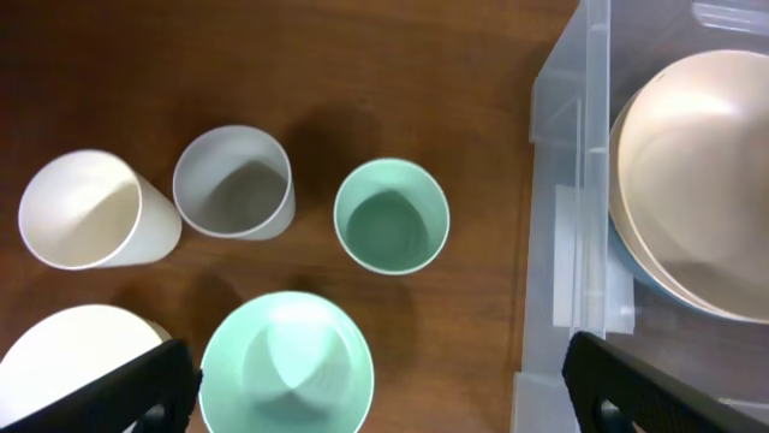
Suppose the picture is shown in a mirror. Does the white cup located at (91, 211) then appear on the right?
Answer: yes
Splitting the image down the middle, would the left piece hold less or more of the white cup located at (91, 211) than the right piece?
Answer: more
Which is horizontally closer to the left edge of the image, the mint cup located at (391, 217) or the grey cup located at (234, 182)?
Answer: the grey cup
